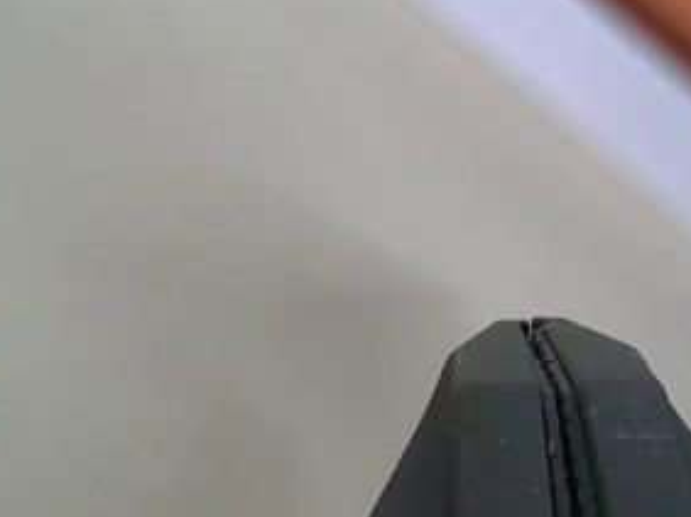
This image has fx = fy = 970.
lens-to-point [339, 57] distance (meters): 0.141
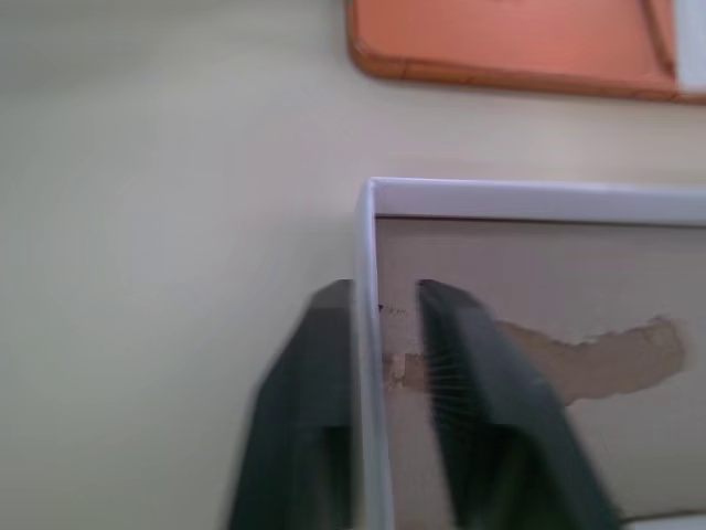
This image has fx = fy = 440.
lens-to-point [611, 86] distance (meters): 0.165
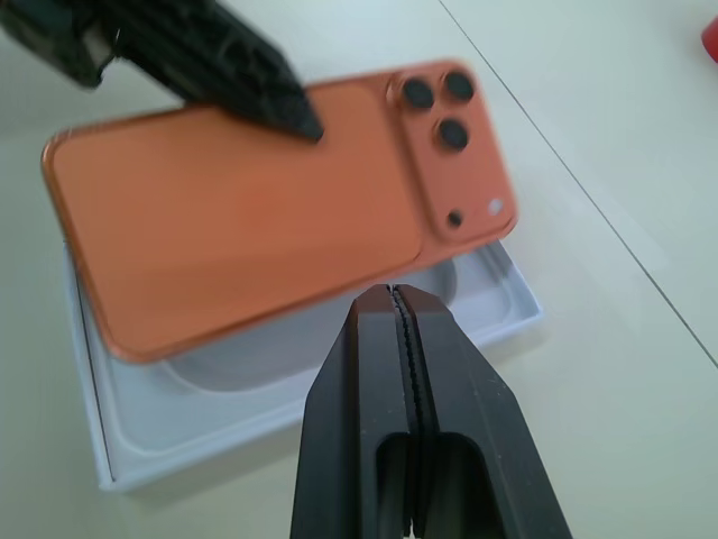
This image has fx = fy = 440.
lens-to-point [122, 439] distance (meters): 0.158
